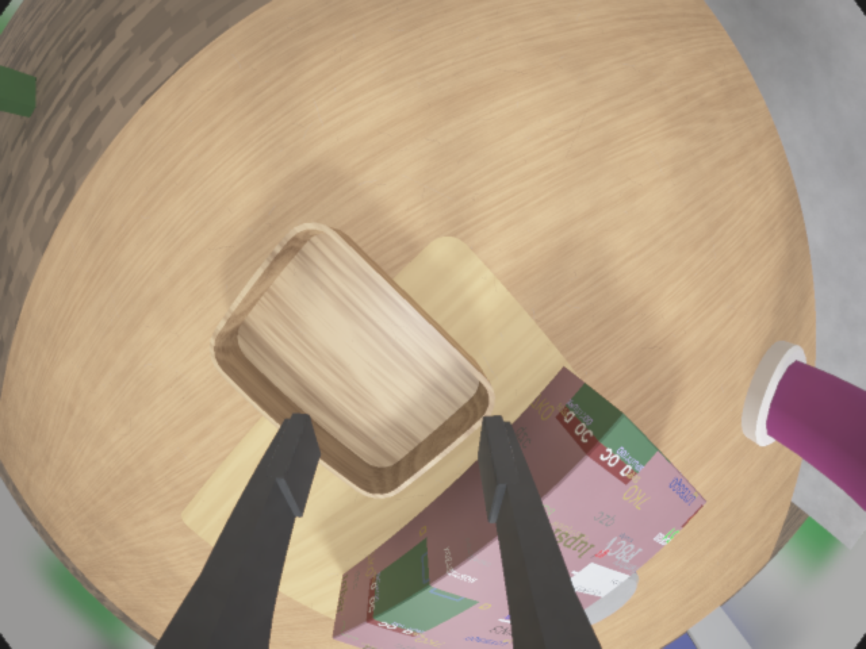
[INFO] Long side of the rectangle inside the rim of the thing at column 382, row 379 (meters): 0.102
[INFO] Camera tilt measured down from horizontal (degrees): 78
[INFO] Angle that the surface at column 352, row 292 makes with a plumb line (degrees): 90
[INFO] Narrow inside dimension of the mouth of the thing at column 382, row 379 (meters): 0.073
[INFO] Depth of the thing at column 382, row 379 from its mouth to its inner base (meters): 0.022
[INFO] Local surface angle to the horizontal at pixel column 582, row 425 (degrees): 90
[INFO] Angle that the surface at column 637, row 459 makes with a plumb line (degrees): 90
